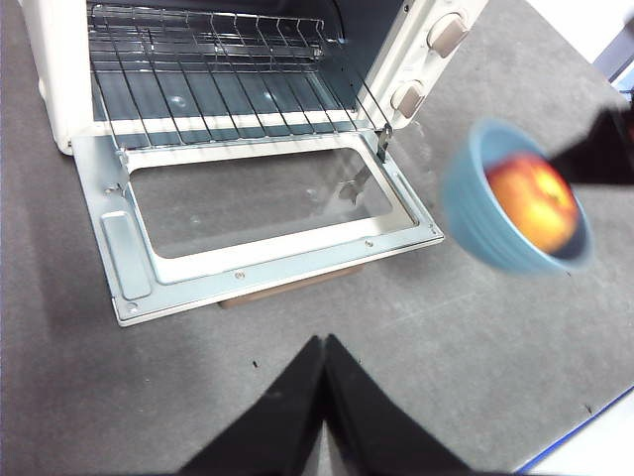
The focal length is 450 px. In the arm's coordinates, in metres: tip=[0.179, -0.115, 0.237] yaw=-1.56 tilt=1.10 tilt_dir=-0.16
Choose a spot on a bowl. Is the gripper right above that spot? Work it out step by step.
Bowl: pixel (475, 223)
Where the gripper would land: below the picture
Offset right in the picture ≈ 0.147 m
Offset up in the picture ≈ 0.166 m
Picture right, in the arm's axes = (cos(yaw), sin(yaw)) = (cos(-1.56), sin(-1.56)) = (0.011, -1.000)
Picture up, in the arm's axes = (-sin(yaw), cos(yaw)) = (1.000, 0.011)
Move = offset right · picture right + offset up · picture up = 0.147 · (0.011, -1.000) + 0.166 · (1.000, 0.011) = (0.168, -0.145) m
New position = tip + move = (0.179, -0.115) + (0.168, -0.145) = (0.347, -0.260) m
Distance to move = √(0.168² + (-0.145)²) = 0.222 m
Lined up (within 0.02 m)? 0.222 ≥ 0.02, so no
